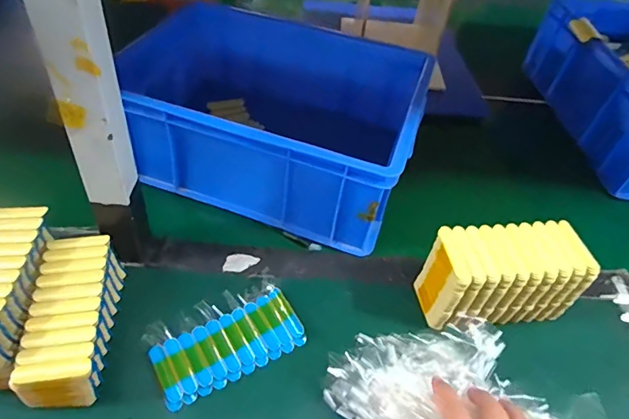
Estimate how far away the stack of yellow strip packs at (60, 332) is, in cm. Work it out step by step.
Endpoints: (91, 235), (48, 408)
Actual size ≈ 17.7 cm
Size in the image = √((91 − 48)² + (408 − 235)²) = 178 px
Focal length ≈ 450 px
Distance = focal length × actual size ÷ size in the image = 450 × 17.7 ÷ 178 = 44.7 cm
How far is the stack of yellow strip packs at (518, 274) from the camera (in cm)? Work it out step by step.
Endpoints: (415, 279), (600, 266)
Actual size ≈ 20.2 cm
Size in the image = √((600 − 415)² + (279 − 266)²) = 185 px
Distance = focal length × actual size ÷ size in the image = 450 × 20.2 ÷ 185 = 49.1 cm
